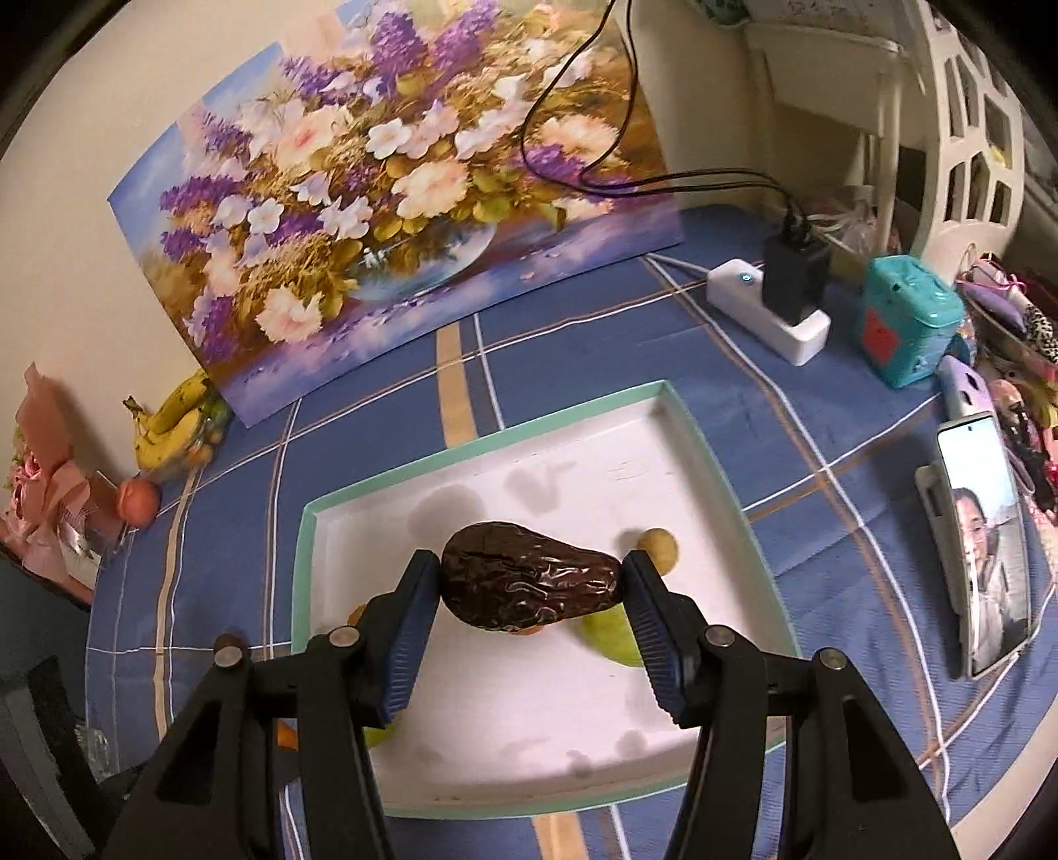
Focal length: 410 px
**If the small yellow fruit near (x=666, y=554) is to end up where the wrinkled dark avocado is now, must it go right or left in the camera view?**
Left.

**If someone looks at this photo as it is, which side, left or right, should they search for the power strip?**
Right.

**If objects in the photo were listed from top to bottom, which of the wrinkled dark avocado or the power strip would come earlier?**
The power strip.

**If a vertical line swept across the image from left to right, which would it hit last: the wrinkled dark avocado or the power strip?**
The power strip.

**Viewed upside down, would the power strip look lower in the photo than the small yellow fruit near (x=666, y=554)?**
Yes.

**Lowering the maximum range of a depth filter until one of the wrinkled dark avocado or the small yellow fruit near (x=666, y=554) is dropped, which goes first?**
The small yellow fruit.

